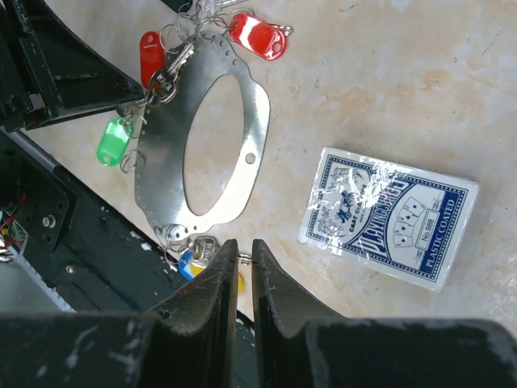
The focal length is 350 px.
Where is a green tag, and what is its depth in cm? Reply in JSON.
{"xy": [115, 141], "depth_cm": 31.6}
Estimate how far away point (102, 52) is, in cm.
32.8
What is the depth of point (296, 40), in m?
0.24
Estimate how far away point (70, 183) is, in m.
0.35
